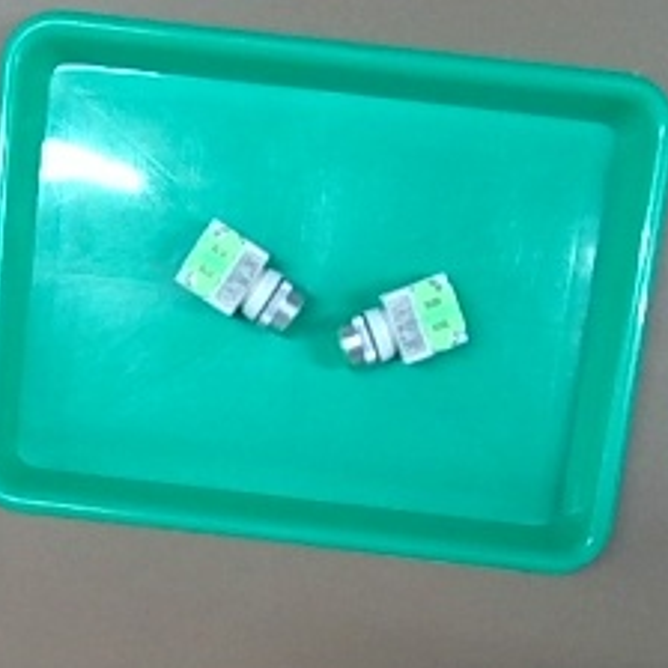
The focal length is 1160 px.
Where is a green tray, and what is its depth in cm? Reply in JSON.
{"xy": [386, 168], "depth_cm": 59.8}
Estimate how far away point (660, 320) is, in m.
0.606
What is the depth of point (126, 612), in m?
0.641
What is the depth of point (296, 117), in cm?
59.6
